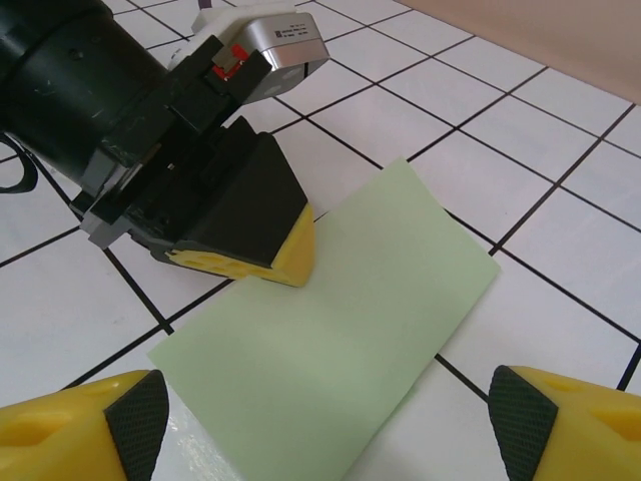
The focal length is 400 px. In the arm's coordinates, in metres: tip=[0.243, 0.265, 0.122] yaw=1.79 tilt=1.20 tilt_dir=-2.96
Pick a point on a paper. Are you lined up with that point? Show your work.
Paper: pixel (331, 331)
Where the gripper would land if lowered straight down: below the image
Offset right in the image: about 0.009 m
Offset up in the image: about 0.064 m
Image right, in the arm's axes = (cos(yaw), sin(yaw)) = (cos(1.79), sin(1.79)) = (-0.217, 0.976)
Image up, in the arm's axes = (-sin(yaw), cos(yaw)) = (-0.976, -0.217)
Move = offset right * image right + offset up * image up = 0.009 * (-0.217, 0.976) + 0.064 * (-0.976, -0.217) = (-0.064, -0.005) m
New position = tip + move = (0.243, 0.265) + (-0.064, -0.005) = (0.179, 0.260) m
Distance to move = sqrt((-0.064)^2 + (-0.005)^2) = 0.064 m
Lined up (within 0.02 m)? 0.064 >= 0.02, so no
